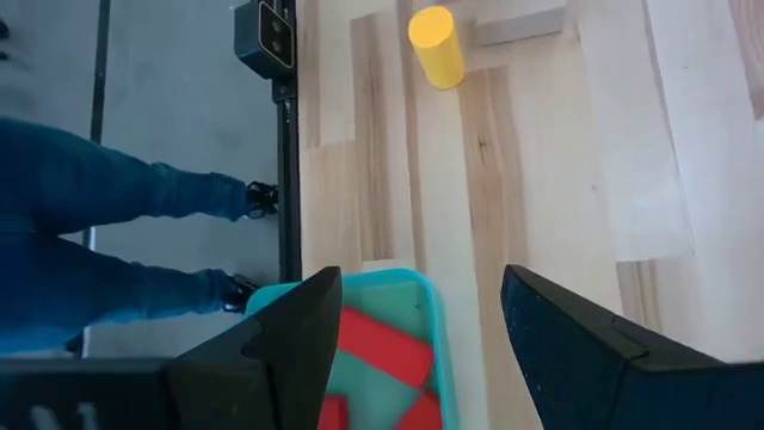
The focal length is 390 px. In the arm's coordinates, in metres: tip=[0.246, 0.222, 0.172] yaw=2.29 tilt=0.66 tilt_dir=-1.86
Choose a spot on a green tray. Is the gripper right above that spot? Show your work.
Green tray: pixel (425, 293)
Where the gripper would land: (497, 290)
Error right in the image ≈ -0.051 m
Error up in the image ≈ -0.002 m
Image right, in the arm's axes = (cos(yaw), sin(yaw)) = (cos(2.29), sin(2.29)) = (-0.659, 0.752)
Image up, in the arm's axes = (-sin(yaw), cos(yaw)) = (-0.752, -0.659)
Move = error right · image right + error up · image up = -0.051 · (-0.659, 0.752) + (-0.002) · (-0.752, -0.659) = (0.035, -0.037) m
Target = tip + move = (0.246, 0.222) + (0.035, -0.037) = (0.281, 0.185) m
Distance to move = √(0.035² + (-0.037)²) = 0.051 m
Lined up (within 0.02 m)? 0.051 ≥ 0.02, so no
